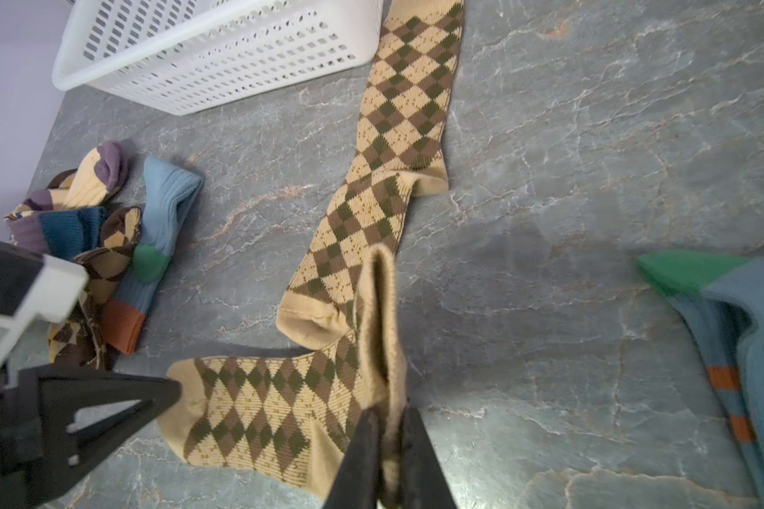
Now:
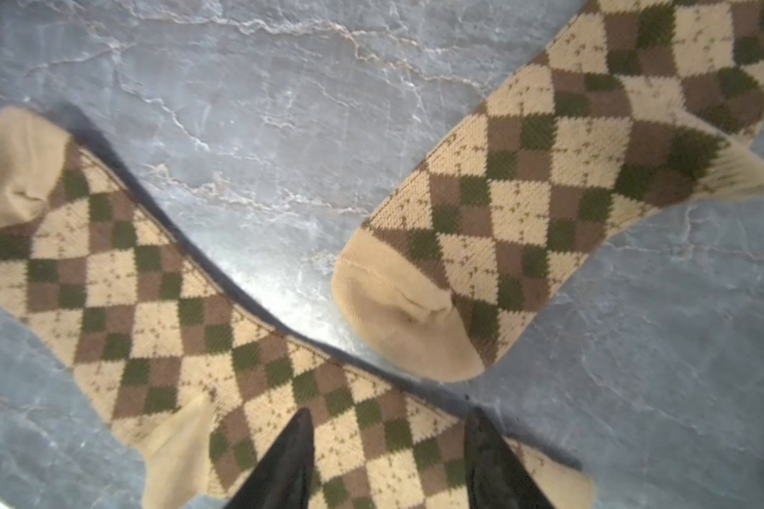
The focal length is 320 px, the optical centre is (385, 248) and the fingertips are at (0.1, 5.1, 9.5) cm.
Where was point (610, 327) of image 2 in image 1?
[446, 278]
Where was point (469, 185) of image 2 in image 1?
[331, 248]
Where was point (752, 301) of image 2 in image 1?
[513, 216]
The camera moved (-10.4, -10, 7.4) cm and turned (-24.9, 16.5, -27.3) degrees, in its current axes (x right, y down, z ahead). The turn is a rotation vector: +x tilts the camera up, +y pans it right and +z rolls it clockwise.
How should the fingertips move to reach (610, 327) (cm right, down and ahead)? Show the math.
In image 1: (446, 278)
Lens distortion: small
Corrected for the turn = (446, 278) rotated by (24.9, -16.5, 27.3) degrees = (369, 143)
Disparity in x = 369 − 610 = -241 px
Pixels from centre = 369 − 385 = -16 px
Depth = (focal length × move right − pixels from centre × move ahead) / disparity = (320 × (-10.4) − (-16) × 7.4) / (-241) = (-3328 − (-118.4)) / (-241) = -3209.6 / (-241) = 13.3 cm
Right of the camera ≈ 9.3 cm
Down from the camera ≈ 3.1 cm
Offset = (right, down, depth) − fingertips = (9.3, 3.1, 13.3) − (0.1, 5.1, 9.5) = (9.2, -2.0, 3.8) cm
If I closed now, would that point be between the fingertips? no
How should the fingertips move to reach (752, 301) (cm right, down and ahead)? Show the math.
In image 1: (513, 216)
Lens distortion: small
Corrected for the turn = (513, 216) rotated by (24.9, -16.5, 27.3) degrees = (458, 120)
Disparity in x = 458 − 752 = -294 px
Pixels from centre = 458 − 385 = 73 px
Depth = (focal length × move right − pixels from centre × move ahead) / disparity = (320 × (-10.4) − 73 × 7.4) / (-294) = (-3328 − 540.2) / (-294) = -3868.2 / (-294) = 13.2 cm
Right of the camera = (x − centre x) × depth / focal length = (752 − 385) × 13.2 / 320 = 15.1 cm
Down from the camera = (y − centre y) × depth / focal length = (301 − 248) × 13.2 / 320 = 2.2 cm
Offset = (right, down, depth) − fingertips = (15.1, 2.2, 13.2) − (0.1, 5.1, 9.5) = (15.0, -2.9, 3.7) cm
If I closed now, would that point be between the fingertips? no
